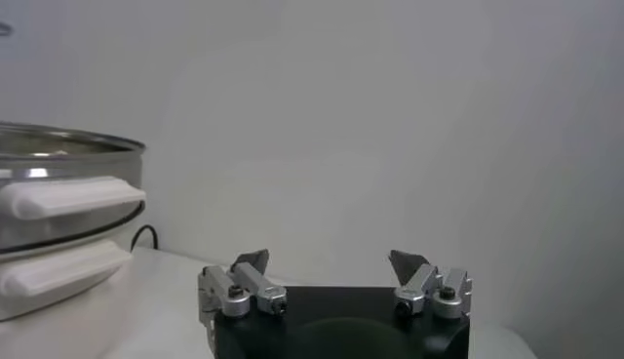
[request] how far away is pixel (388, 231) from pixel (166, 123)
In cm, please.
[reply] Somewhere around 43.9 centimeters.
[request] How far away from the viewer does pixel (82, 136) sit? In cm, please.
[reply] It's 42.0 centimeters away.
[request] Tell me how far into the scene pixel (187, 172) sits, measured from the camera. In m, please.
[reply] It's roughly 0.582 meters from the lens.
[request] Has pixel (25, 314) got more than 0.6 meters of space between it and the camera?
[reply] no
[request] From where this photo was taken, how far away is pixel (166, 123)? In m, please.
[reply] It's 0.584 meters away.
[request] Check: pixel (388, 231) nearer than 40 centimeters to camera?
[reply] no
